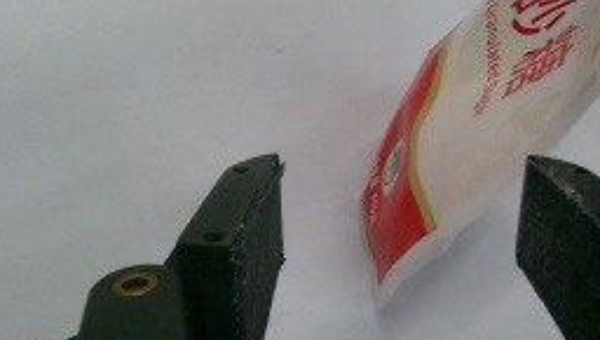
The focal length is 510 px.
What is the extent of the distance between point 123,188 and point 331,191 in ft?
0.279

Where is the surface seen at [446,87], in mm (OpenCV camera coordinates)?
(48, -27, 163)

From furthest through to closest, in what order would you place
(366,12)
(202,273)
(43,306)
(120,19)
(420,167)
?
1. (366,12)
2. (120,19)
3. (43,306)
4. (420,167)
5. (202,273)

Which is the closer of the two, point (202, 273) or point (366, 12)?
point (202, 273)

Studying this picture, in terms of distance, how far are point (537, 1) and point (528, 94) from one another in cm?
3.8

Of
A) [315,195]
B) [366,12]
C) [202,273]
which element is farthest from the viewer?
[366,12]

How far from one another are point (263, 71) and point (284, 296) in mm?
112

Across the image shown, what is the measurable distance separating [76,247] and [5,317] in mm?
31

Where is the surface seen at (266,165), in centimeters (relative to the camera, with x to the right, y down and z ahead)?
(-0.7, -0.1, 10.5)

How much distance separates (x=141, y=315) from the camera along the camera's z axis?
6.7 centimetres

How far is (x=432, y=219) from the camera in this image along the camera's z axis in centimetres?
15.1

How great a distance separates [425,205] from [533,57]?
0.053 meters

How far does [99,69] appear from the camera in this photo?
0.231 metres

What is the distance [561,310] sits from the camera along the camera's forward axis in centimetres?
8.5

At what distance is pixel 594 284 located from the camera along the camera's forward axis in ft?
0.245

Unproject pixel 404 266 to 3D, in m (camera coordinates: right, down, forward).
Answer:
(0.035, 0.032, 0.166)

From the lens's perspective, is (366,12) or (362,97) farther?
(366,12)

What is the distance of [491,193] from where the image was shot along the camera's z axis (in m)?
0.136

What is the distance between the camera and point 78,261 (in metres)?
0.188

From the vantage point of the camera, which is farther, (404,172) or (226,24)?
(226,24)

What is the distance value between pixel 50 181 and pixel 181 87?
6.8 cm

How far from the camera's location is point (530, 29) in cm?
14.8

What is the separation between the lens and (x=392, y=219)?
16.7cm
